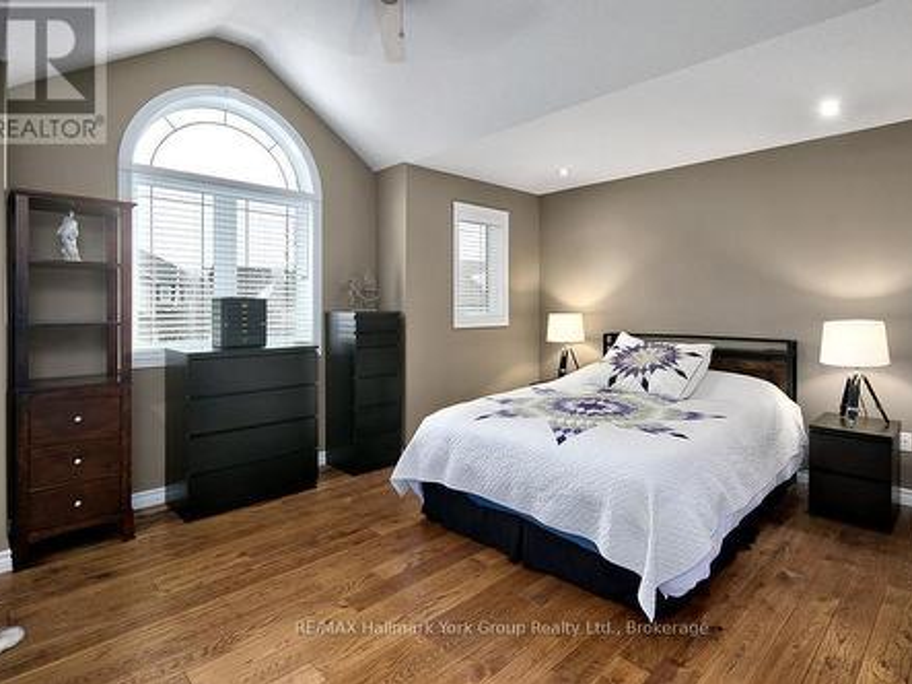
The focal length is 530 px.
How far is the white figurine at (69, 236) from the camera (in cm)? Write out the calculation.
Endpoints: (69, 211), (71, 261)
Actual size ≈ 25.7 cm
Size in the image = √((71 - 69)² + (261 - 211)²) = 50 px
Depth = focal length · actual size / size in the image = 530 · 25.7 / 50 = 272.4 cm
